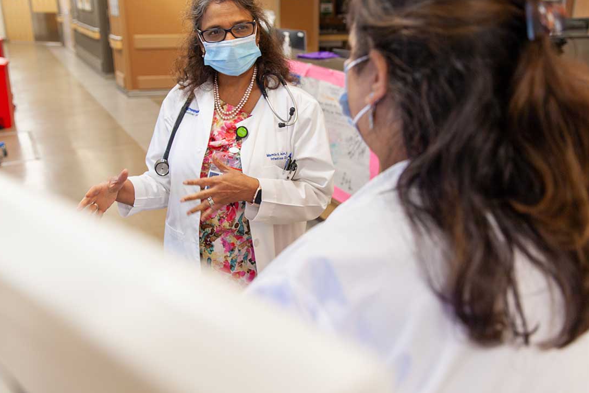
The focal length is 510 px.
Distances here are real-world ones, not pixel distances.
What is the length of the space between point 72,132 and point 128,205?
4924 millimetres

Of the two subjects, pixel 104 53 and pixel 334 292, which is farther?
pixel 104 53

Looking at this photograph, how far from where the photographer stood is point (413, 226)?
1.92ft

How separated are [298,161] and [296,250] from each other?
1011 millimetres

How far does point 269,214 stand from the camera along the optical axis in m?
1.54

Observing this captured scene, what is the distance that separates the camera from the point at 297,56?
412 cm

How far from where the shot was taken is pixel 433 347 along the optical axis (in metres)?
0.57

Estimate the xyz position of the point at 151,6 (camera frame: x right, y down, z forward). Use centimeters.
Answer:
(-224, -298, 782)

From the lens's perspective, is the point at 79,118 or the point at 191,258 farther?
the point at 79,118

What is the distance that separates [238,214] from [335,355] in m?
1.41

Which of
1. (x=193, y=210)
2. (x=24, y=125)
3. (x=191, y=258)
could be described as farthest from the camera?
(x=24, y=125)

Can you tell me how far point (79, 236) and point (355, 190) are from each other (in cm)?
300

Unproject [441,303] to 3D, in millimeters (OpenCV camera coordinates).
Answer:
(157, 114, 563)

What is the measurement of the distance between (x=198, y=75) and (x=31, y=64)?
40.3 ft

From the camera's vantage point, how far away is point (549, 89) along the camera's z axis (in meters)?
0.62

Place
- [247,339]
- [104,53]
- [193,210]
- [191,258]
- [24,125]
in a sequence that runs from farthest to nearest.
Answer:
1. [104,53]
2. [24,125]
3. [191,258]
4. [193,210]
5. [247,339]

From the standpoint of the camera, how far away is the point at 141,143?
5.57m

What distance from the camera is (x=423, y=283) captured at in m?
0.57

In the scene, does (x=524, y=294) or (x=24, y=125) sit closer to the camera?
(x=524, y=294)

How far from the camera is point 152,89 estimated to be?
8.19 m

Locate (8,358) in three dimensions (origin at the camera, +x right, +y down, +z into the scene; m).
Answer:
(-0.18, 0.10, 0.32)

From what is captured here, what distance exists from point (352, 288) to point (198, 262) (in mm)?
1077

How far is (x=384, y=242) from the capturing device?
0.58m
